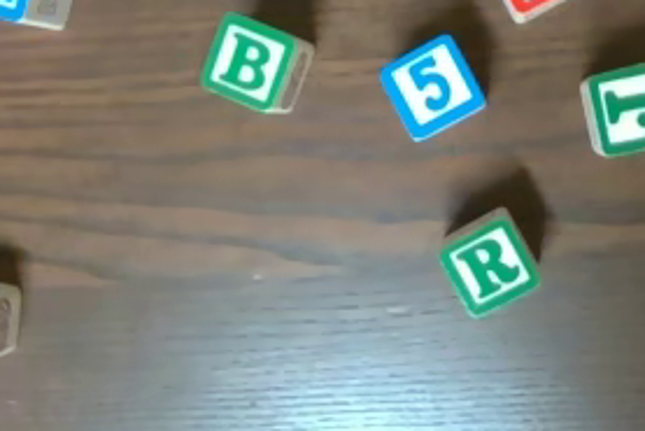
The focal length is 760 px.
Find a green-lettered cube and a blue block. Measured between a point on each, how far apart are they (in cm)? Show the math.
Green-lettered cube: at (259, 59), depth ≈ 28.4 cm
Blue block: at (429, 82), depth ≈ 27.8 cm
Difference in the image plane ≈ 6.4 cm
Depth difference = 28.4 − 27.8 = 0.6 cm
Straight-line distance = √(difference in the image plane² + depth difference²) = √(6.4² + 0.6²) = 6.4 cm
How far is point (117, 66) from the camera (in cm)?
32.0
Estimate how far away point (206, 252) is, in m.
0.33
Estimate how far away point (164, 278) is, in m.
0.33
